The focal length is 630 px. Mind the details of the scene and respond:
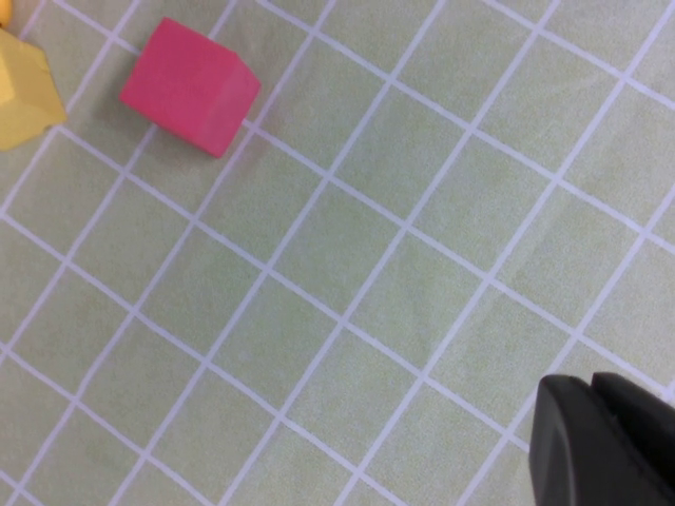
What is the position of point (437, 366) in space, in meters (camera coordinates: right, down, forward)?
(0.041, 0.042, 0.256)

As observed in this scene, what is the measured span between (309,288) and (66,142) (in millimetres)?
130

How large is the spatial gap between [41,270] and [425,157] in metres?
0.177

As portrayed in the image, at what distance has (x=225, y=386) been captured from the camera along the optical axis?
0.271m

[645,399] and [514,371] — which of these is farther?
[514,371]

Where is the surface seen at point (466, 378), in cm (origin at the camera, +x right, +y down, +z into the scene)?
(5.3, 4.6, 25.3)

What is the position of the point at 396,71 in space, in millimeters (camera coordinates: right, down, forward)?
(26, -79, 265)

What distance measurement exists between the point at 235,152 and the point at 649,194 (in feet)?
0.548

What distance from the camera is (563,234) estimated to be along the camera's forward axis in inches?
9.85

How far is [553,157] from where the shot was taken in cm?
25.3

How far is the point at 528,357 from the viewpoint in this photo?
25.0 centimetres

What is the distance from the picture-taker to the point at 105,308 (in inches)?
11.09

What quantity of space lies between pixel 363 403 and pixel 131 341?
10.5cm

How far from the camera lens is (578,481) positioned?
0.077 metres

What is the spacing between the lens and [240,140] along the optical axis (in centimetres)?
27.5

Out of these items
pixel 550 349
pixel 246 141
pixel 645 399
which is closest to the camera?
pixel 645 399

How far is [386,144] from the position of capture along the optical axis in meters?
0.264

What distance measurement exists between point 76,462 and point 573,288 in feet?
0.727

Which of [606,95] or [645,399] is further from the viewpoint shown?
[606,95]

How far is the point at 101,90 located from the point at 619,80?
0.716 ft

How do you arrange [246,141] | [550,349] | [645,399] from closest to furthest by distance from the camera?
[645,399] < [550,349] < [246,141]

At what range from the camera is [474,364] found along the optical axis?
0.253 metres

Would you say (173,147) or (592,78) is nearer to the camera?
(592,78)
